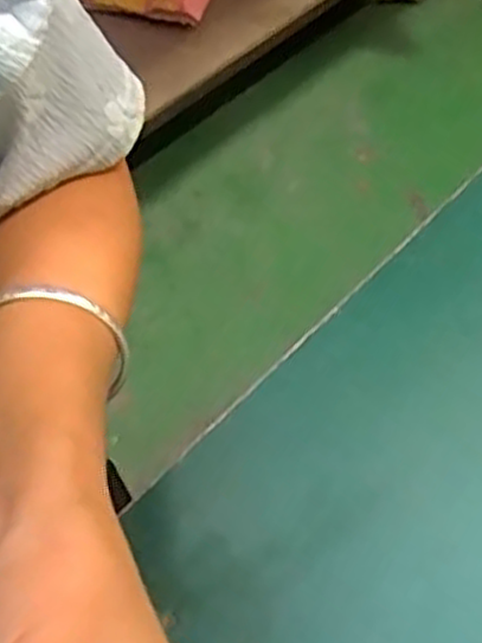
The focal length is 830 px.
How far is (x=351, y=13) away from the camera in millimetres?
1469

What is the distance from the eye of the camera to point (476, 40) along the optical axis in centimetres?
145.0

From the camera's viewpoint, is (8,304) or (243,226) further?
(243,226)

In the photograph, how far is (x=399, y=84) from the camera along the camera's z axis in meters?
1.42

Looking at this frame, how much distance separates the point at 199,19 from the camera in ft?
3.98

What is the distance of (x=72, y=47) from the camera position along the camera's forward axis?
33.7 cm

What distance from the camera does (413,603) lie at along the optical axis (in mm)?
364

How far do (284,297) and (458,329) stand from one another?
838mm

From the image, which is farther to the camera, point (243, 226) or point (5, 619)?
point (243, 226)

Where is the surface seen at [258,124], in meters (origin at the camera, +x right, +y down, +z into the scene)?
(0.030, -0.333, 1.392)

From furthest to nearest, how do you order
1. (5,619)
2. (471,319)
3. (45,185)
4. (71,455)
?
(471,319) > (45,185) > (71,455) > (5,619)

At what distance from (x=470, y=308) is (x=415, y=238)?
5.0 centimetres

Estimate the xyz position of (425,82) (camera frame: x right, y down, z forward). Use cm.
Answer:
(32.5, -42.1, 142.4)

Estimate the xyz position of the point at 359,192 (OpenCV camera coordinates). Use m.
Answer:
(0.192, -0.210, 1.332)

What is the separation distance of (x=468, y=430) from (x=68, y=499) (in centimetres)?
22.9

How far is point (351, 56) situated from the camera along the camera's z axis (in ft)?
4.69

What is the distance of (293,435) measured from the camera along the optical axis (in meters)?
0.39

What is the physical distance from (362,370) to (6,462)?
20.8 centimetres

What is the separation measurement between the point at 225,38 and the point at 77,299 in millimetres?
1022

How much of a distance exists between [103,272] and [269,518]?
0.13 m

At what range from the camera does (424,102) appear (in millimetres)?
1407

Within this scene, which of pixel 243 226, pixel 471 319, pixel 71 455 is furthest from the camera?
pixel 243 226

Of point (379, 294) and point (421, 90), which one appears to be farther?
point (421, 90)
